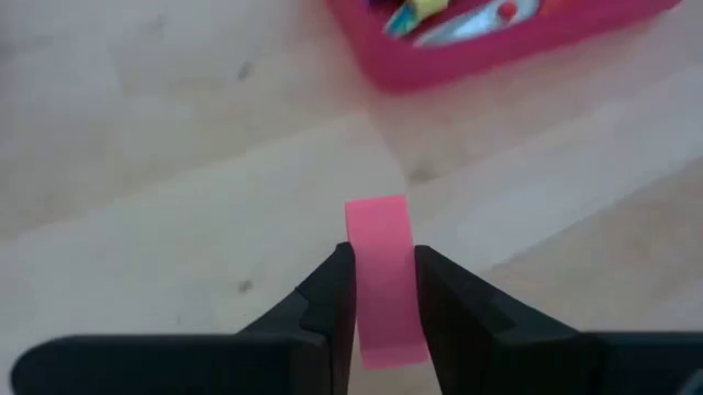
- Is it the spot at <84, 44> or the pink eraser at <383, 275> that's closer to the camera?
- the pink eraser at <383, 275>
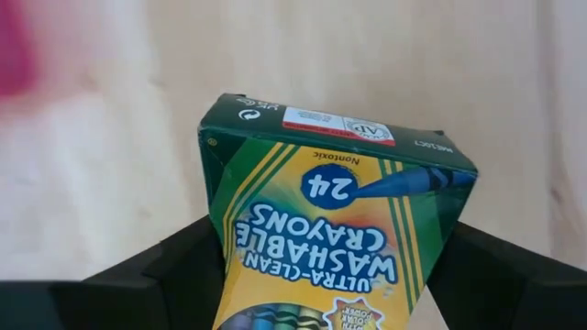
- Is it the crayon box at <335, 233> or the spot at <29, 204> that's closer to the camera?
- the crayon box at <335, 233>
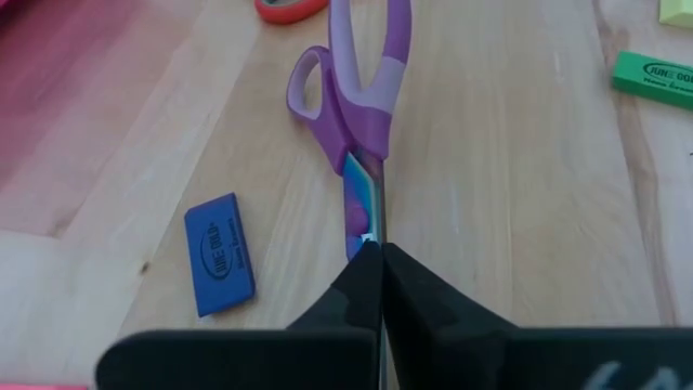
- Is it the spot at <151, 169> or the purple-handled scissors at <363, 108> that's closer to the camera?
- the purple-handled scissors at <363, 108>
